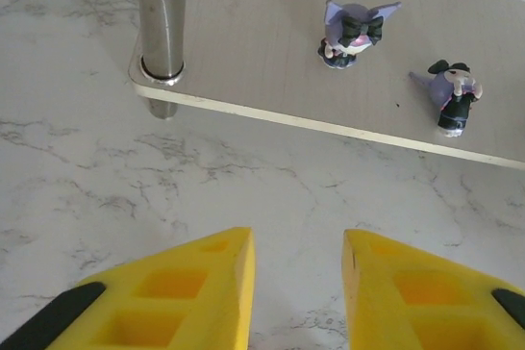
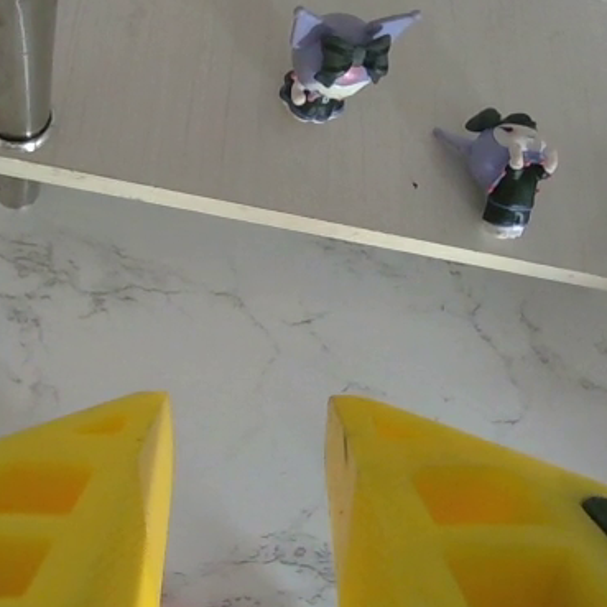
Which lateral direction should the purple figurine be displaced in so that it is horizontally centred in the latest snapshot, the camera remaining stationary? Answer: left
